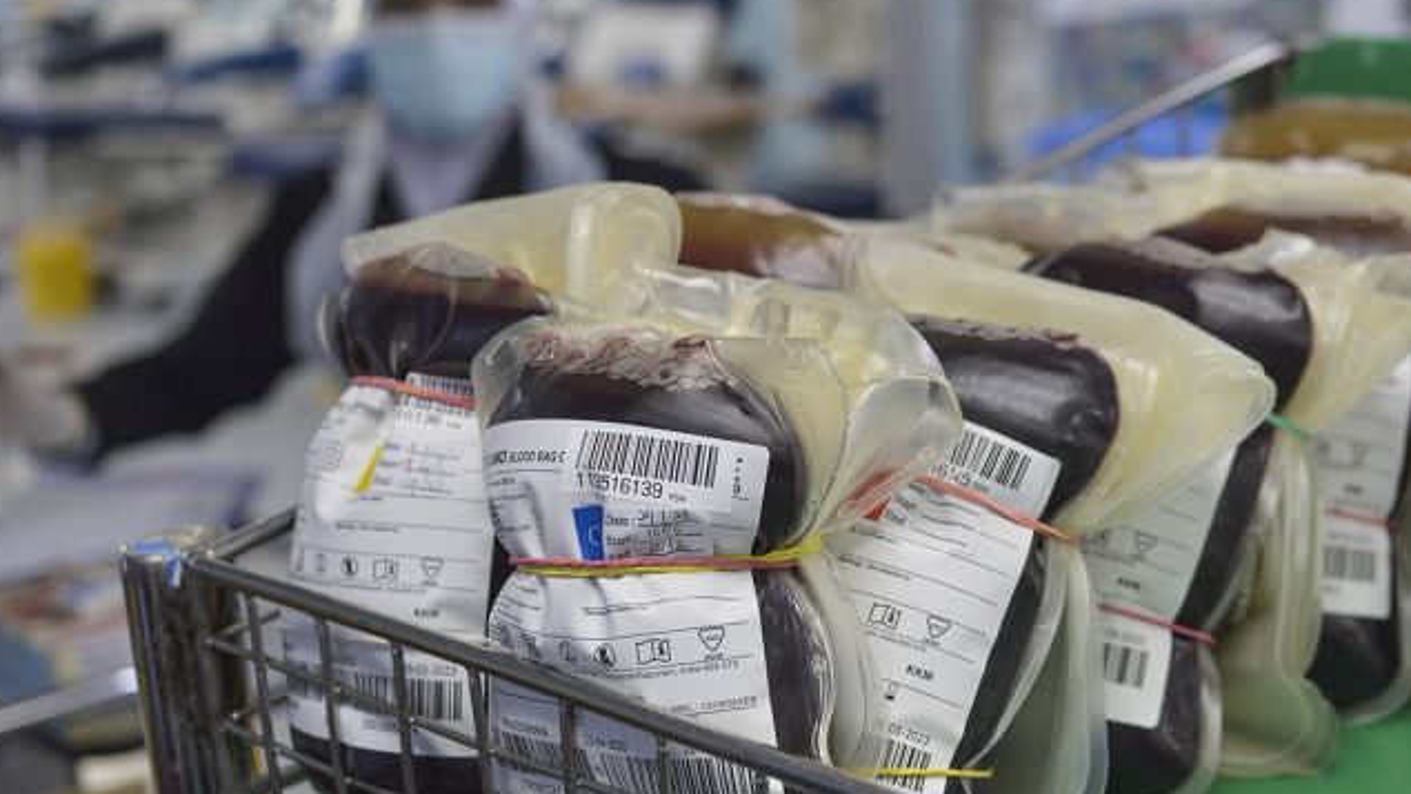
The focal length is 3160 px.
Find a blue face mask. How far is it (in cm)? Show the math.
Location: (445, 72)
Edge pixels: (372, 78), (523, 63)
Size in the image = sqrt((523 - 372)**2 + (78 - 63)**2) = 152 px
Real size ~ 13.8 cm
Distance from the camera = focal length * real size / size in the image = 3160 * 13.8 / 152 = 286.9 cm
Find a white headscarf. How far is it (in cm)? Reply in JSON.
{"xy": [414, 156], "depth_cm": 291.7}
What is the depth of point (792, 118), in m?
3.90
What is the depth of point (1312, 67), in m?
2.06
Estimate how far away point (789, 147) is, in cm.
389.9
